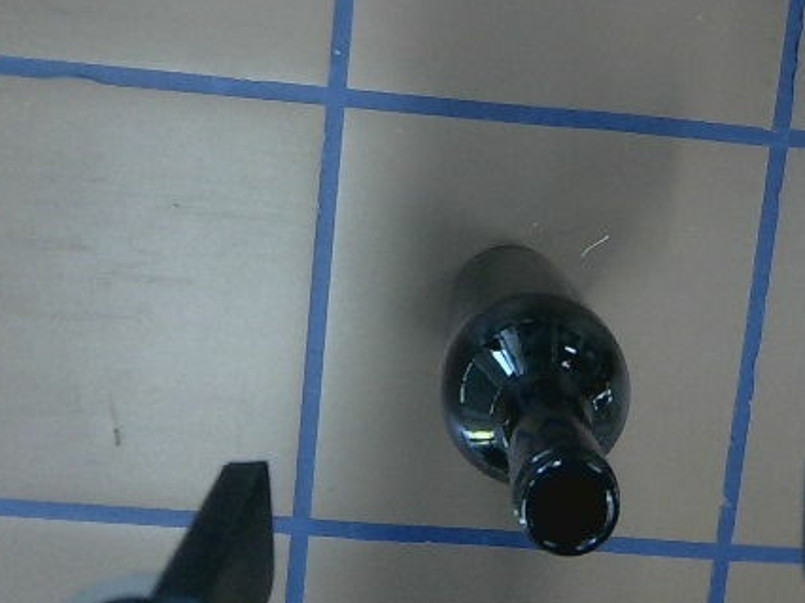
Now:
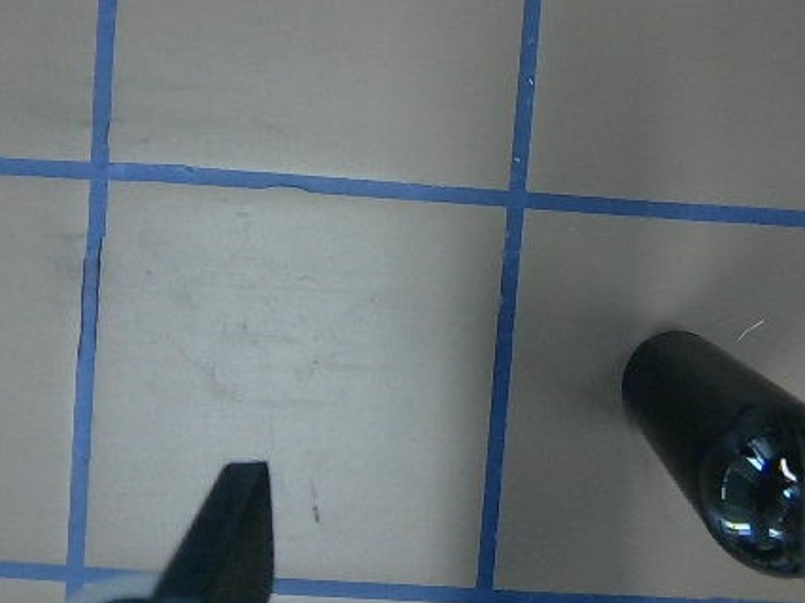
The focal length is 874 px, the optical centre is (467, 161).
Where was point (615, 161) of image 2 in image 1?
[447, 56]
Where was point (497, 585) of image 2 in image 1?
[316, 513]
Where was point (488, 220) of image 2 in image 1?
[304, 118]
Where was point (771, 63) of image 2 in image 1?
out of view
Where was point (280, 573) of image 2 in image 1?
[78, 498]
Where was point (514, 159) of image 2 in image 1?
[334, 52]
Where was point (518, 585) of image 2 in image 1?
[339, 514]
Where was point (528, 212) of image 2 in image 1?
[349, 111]
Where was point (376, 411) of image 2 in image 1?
[181, 326]
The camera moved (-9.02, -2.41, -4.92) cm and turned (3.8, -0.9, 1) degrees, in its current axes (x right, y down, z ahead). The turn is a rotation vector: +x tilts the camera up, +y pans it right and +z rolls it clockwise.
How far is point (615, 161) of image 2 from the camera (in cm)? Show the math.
Same point in image 1: (447, 56)
Lens distortion: small
With the camera's turn undone = (447, 56) rotated by (-3.8, 0.9, -1) degrees = (459, 115)
Shift in x = 459 − 615 = -156 px
Pixels from centre = 459 − 467 = -8 px
Depth = (focal length × move right − pixels from centre × move ahead) ÷ shift = (874 × (-9.02) − (-8) × (-4.92)) ÷ (-156) = (-7883.48 − 39.36) ÷ (-156) = -7922.84 ÷ (-156) = 50.8 cm
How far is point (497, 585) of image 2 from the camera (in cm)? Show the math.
Same point in image 1: (316, 513)
Lens distortion: small
With the camera's turn undone = (316, 513) rotated by (-3.8, 0.9, -1) degrees = (333, 584)
Shift in x = 333 − 497 = -164 px
Pixels from centre = 333 − 467 = -134 px
Depth = (focal length × move right − pixels from centre × move ahead) ÷ shift = (874 × (-9.02) − (-134) × (-4.92)) ÷ (-164) = (-7883.48 − 659.28) ÷ (-164) = -8542.76 ÷ (-164) = 52.1 cm
